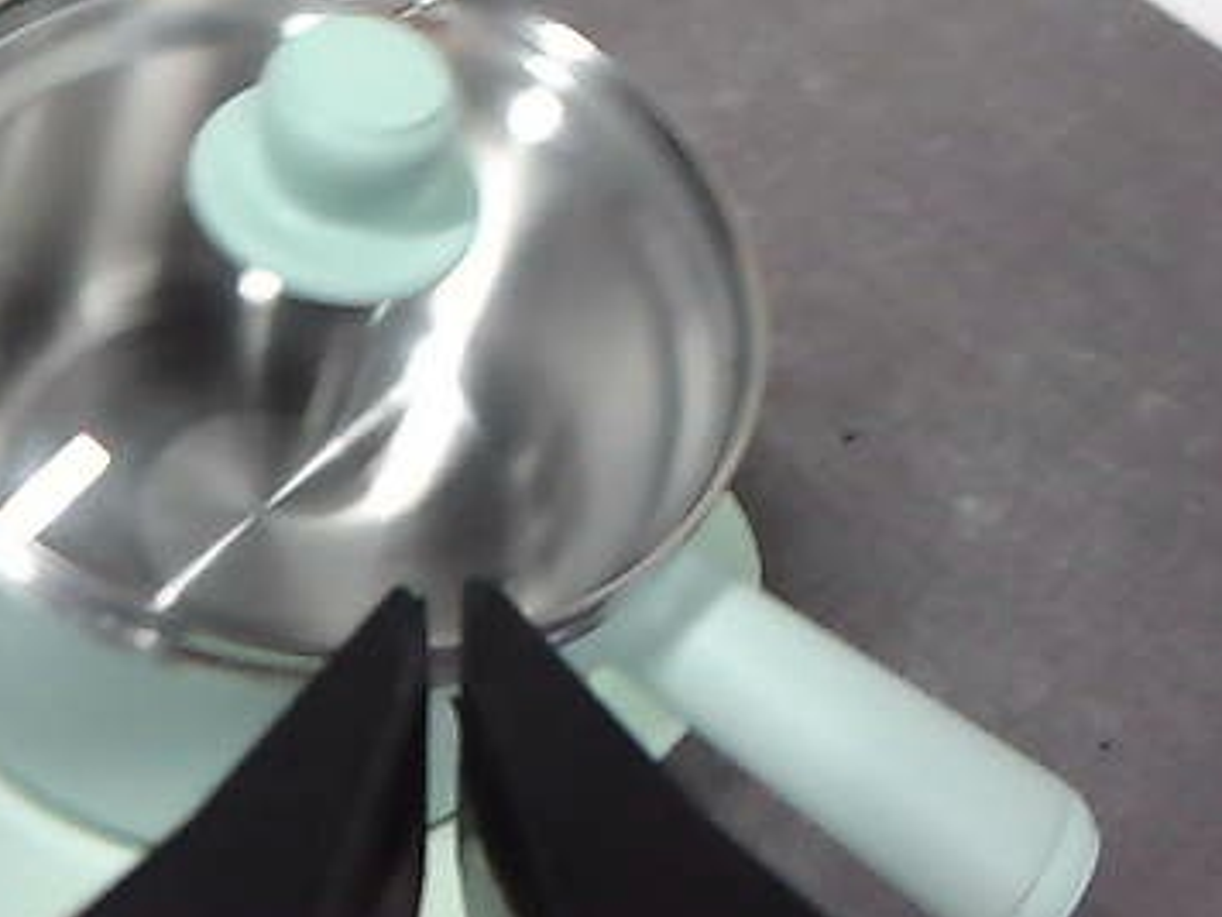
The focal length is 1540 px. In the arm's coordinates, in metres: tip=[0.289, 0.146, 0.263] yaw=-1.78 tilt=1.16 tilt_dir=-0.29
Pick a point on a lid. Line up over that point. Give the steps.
Lid: pixel (128, 365)
Going straight down, the gripper lands: below the image
Error right in the image ≈ -0.038 m
Error up in the image ≈ 0.156 m
Image right, in the arm's axes = (cos(yaw), sin(yaw)) = (cos(-1.78), sin(-1.78)) = (-0.208, -0.978)
Image up, in the arm's axes = (-sin(yaw), cos(yaw)) = (0.978, -0.208)
Move = error right × image right + error up × image up = -0.038 × (-0.208, -0.978) + 0.156 × (0.978, -0.208) = (0.160, 0.005) m
New position = tip + move = (0.289, 0.146) + (0.160, 0.005) = (0.449, 0.151) m
Length of the move = √(0.160² + 0.005²) = 0.160 m
Lined up to begin with (within 0.02 m)? 0.160 ≥ 0.02, so no
